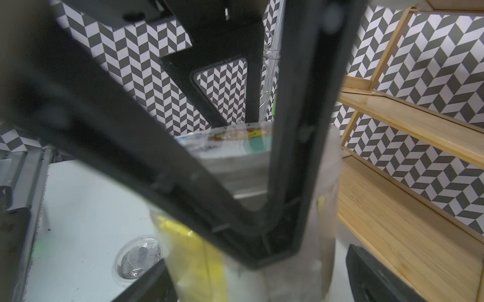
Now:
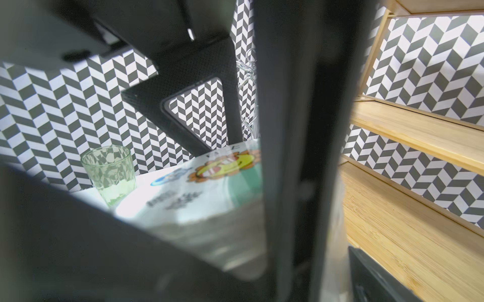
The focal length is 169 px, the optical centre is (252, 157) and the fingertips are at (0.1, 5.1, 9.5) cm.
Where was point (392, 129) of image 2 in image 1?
[402, 121]
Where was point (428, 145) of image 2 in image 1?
[436, 138]
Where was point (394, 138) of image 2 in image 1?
[403, 129]
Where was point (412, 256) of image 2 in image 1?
[405, 246]
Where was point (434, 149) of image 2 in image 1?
[441, 142]
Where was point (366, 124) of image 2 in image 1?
[376, 113]
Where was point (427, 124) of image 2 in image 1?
[436, 123]
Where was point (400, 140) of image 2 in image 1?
[409, 132]
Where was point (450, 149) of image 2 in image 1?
[456, 144]
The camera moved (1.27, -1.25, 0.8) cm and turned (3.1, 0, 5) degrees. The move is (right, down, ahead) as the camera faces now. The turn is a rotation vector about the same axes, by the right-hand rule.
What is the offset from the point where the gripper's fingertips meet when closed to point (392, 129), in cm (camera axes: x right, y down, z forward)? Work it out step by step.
In image 1: (402, 121)
Lens distortion: small
With the camera's turn undone = (402, 121) rotated by (-3.1, 0, -5) degrees = (397, 118)
Disparity in y = 118 - 129 = -11 px
Pixels from centre = 118 - 157 = -39 px
Depth = (focal length * move down - pixels from centre * move ahead) / disparity = (169 * (-1.25) - (-39) * 0.8) / (-11) = (-211.25 - (-31.2)) / (-11) = -180.05 / (-11) = 16.4 cm
Right of the camera = (x - centre x) * depth / focal length = (392 - 252) * 16.4 / 169 = 13.6 cm
Down from the camera = (y - centre y) * depth / focal length = (129 - 157) * 16.4 / 169 = -2.7 cm
Offset = (right, down, depth) - fingertips = (13.6, -2.7, 16.4) - (0.1, 5.1, 9.5) = (13.5, -7.8, 6.9) cm
Between the fingers? no
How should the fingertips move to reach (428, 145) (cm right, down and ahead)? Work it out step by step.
In image 1: (436, 138)
Lens distortion: small
With the camera's turn undone = (436, 138) rotated by (-3.1, 0, -5) degrees = (433, 131)
Disparity in y = 131 - 145 = -14 px
Pixels from centre = 131 - 157 = -26 px
Depth = (focal length * move down - pixels from centre * move ahead) / disparity = (169 * (-1.25) - (-26) * 0.8) / (-14) = (-211.25 - (-20.8)) / (-14) = -190.45 / (-14) = 13.6 cm
Right of the camera = (x - centre x) * depth / focal length = (428 - 252) * 13.6 / 169 = 14.2 cm
Down from the camera = (y - centre y) * depth / focal length = (145 - 157) * 13.6 / 169 = -1.0 cm
Offset = (right, down, depth) - fingertips = (14.2, -1.0, 13.6) - (0.1, 5.1, 9.5) = (14.1, -6.1, 4.1) cm
Between the fingers? no
